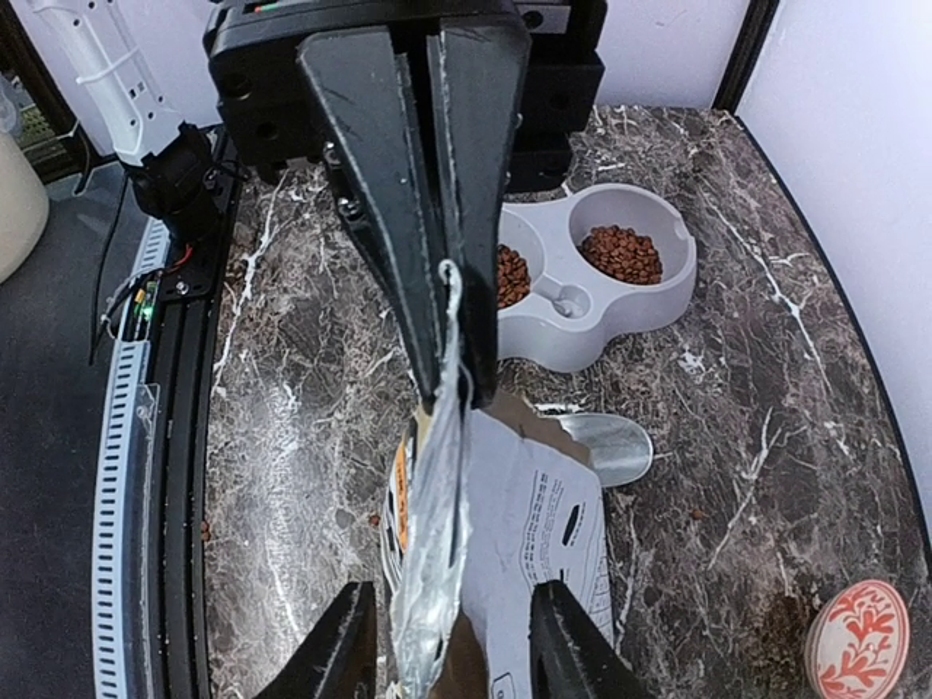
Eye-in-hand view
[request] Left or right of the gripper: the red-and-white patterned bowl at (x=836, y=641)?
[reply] right
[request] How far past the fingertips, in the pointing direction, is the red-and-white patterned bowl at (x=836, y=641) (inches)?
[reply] 3.8
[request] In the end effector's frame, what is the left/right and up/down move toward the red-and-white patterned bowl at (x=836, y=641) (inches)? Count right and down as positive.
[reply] 13.4, 10.8
